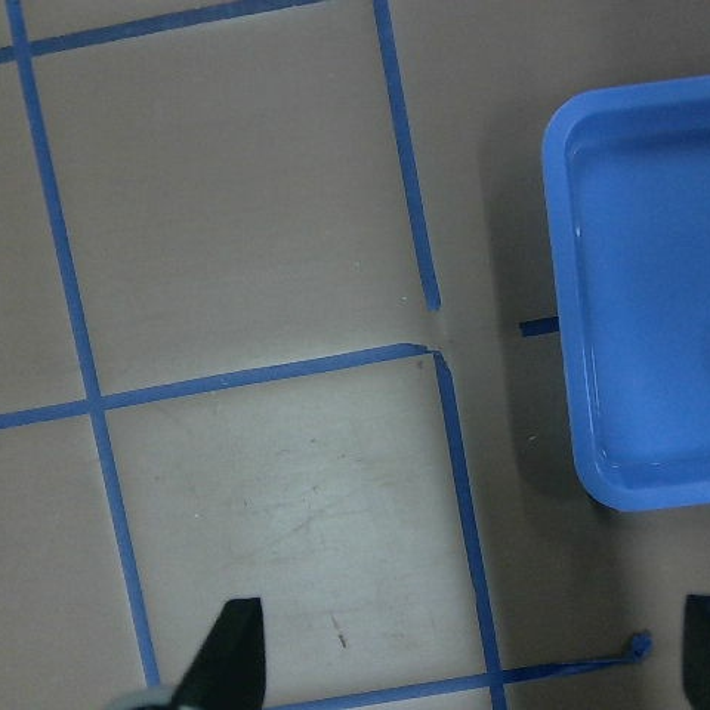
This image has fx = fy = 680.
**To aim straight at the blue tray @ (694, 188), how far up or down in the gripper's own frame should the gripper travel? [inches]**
5.4 inches up

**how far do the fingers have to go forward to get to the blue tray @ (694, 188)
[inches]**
Roughly 12.2 inches

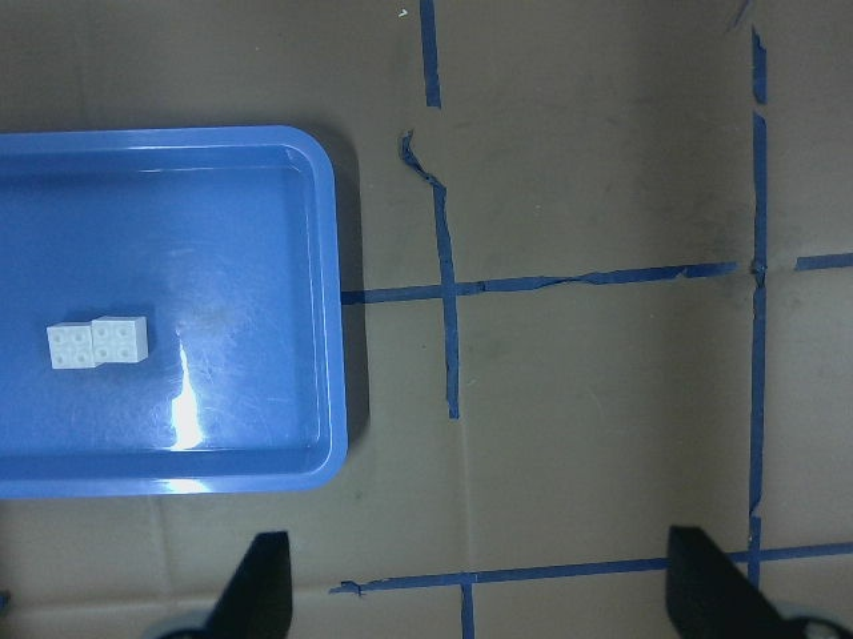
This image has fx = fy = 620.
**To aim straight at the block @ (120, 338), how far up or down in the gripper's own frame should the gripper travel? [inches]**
0.6 inches up

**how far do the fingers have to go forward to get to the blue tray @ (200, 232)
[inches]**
Roughly 12.3 inches

